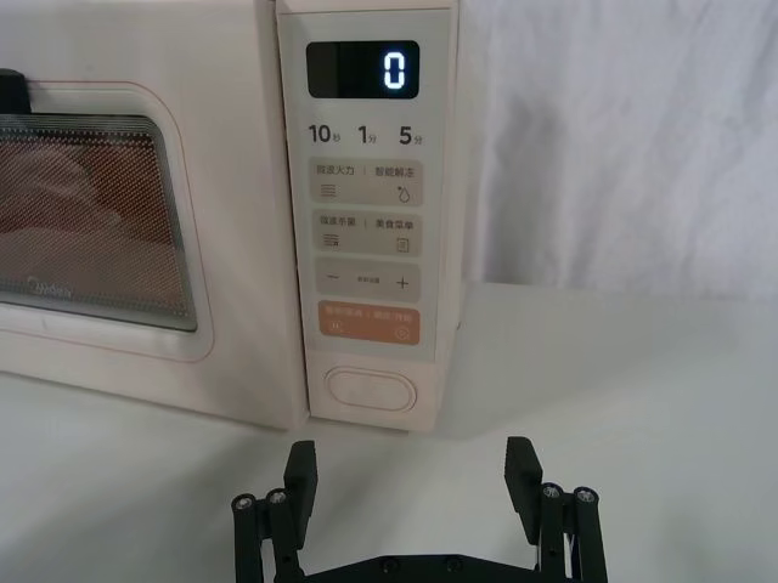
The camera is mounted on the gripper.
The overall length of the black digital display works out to five centimetres.
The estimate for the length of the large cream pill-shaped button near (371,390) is six centimetres.
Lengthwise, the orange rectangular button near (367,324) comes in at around six centimetres.
